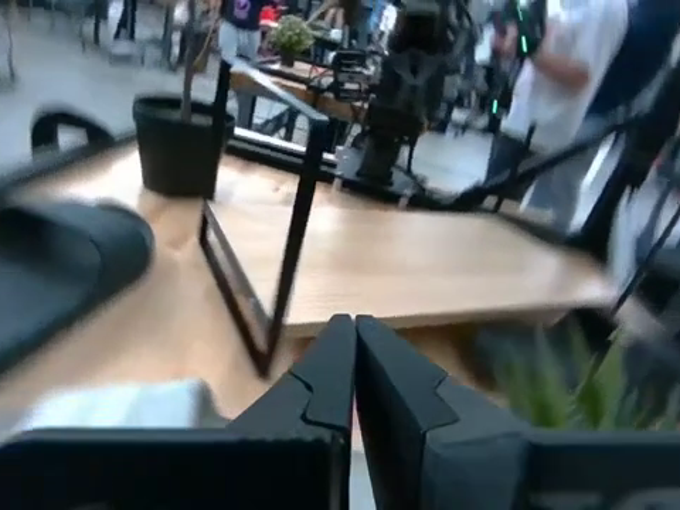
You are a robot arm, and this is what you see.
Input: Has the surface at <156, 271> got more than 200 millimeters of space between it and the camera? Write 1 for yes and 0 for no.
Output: 1
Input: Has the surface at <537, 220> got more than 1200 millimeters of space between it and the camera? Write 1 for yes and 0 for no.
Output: 0
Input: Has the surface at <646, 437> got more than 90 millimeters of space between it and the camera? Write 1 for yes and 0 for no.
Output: 0
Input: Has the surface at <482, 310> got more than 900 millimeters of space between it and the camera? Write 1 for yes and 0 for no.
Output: 0
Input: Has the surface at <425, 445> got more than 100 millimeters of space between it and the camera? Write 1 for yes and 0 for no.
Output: 0
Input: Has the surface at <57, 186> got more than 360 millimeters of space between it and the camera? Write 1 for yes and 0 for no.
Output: 1
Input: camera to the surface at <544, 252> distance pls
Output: 575 millimeters
